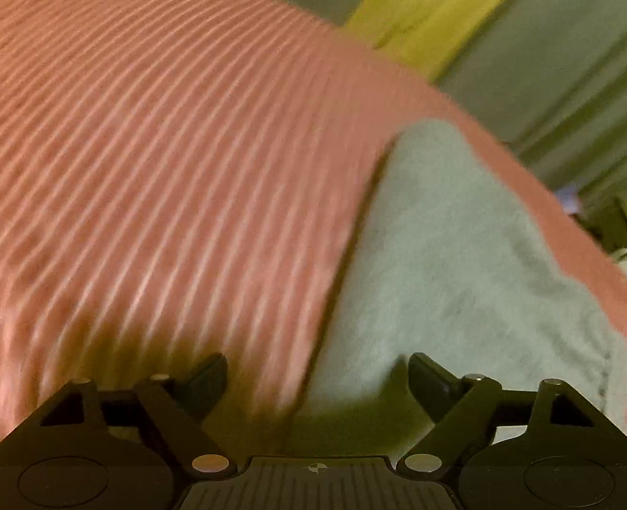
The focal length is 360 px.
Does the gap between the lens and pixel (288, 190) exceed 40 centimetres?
no
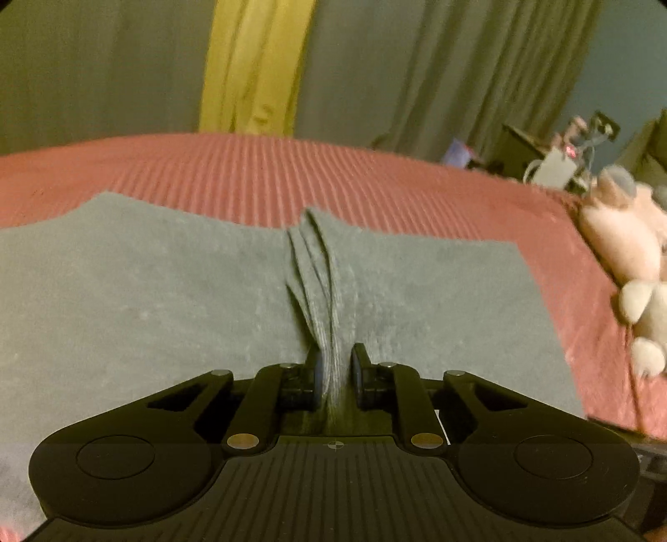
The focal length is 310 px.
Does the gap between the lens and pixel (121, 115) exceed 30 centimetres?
yes
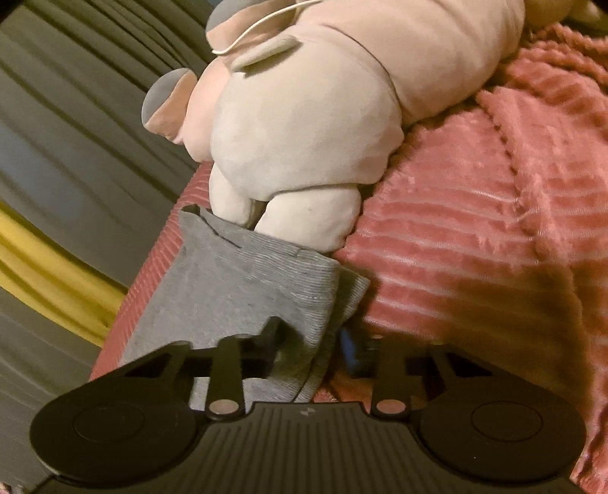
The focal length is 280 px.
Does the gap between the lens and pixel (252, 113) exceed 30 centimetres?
no
